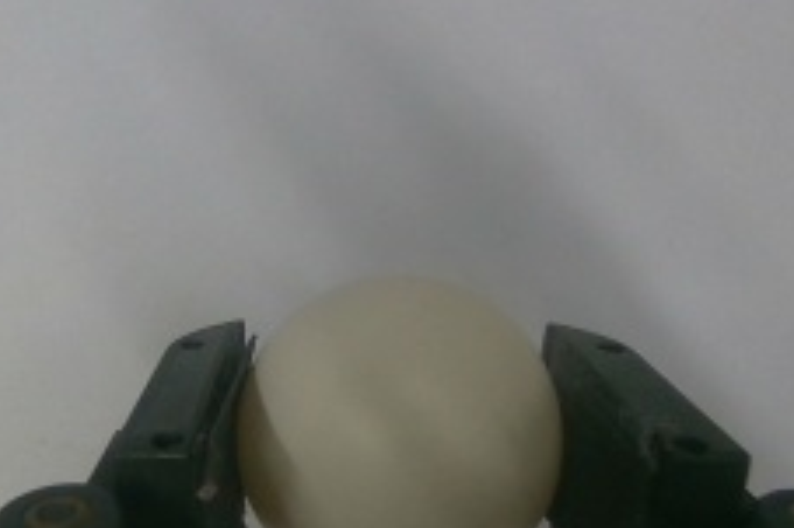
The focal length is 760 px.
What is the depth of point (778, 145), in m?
0.176
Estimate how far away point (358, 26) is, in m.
0.172
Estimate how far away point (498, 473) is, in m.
0.072
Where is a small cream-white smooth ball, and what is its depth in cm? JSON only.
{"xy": [397, 428], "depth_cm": 7.0}
